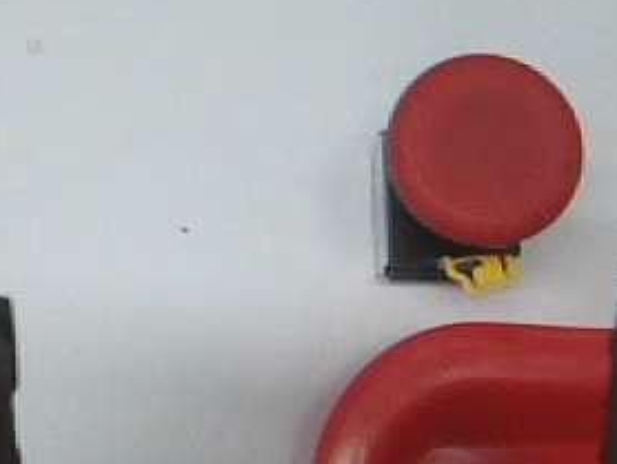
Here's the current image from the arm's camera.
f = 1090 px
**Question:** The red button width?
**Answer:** Around 3.8 centimetres

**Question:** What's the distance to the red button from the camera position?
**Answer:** Around 21.3 centimetres

